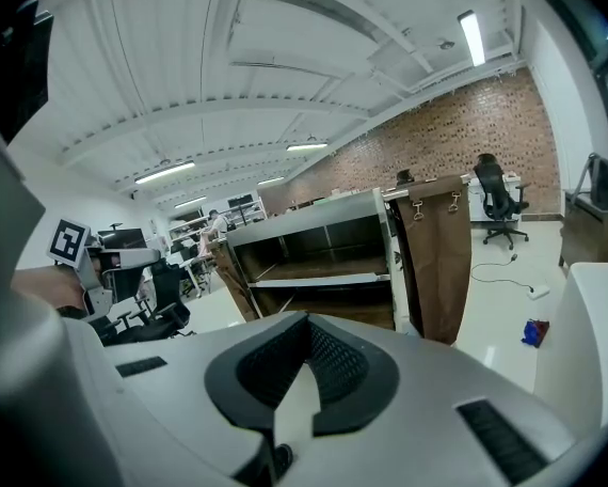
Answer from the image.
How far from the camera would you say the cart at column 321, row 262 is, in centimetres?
Roughly 88 centimetres
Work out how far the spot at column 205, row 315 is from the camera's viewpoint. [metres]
Roughly 2.19 metres
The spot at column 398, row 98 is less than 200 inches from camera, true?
Yes
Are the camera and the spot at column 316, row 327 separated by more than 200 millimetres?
No
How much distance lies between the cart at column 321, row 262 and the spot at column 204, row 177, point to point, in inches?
Roughly 190 inches
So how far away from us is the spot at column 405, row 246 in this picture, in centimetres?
Roughly 50 centimetres
